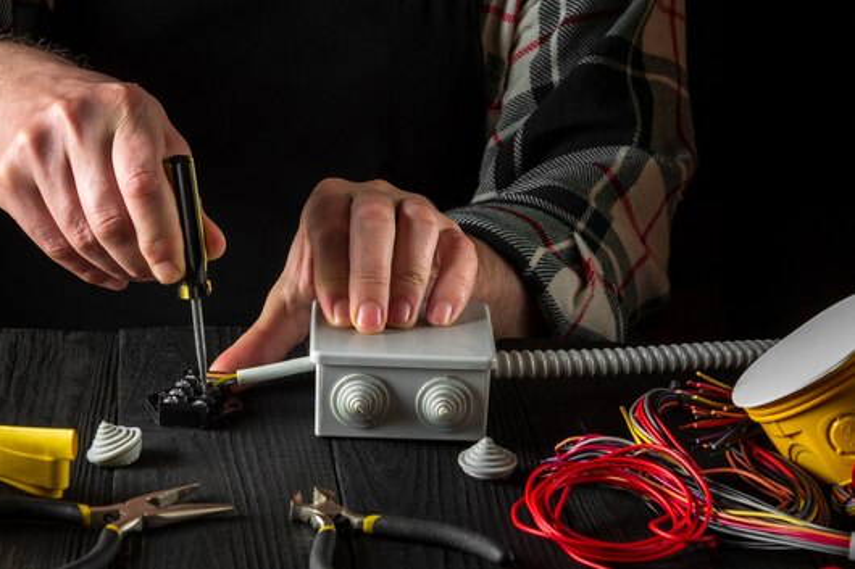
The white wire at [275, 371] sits 1.105m from the camera.
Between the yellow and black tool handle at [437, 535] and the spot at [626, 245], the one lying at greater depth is the spot at [626, 245].
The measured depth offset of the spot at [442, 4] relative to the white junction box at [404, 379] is 0.424m.
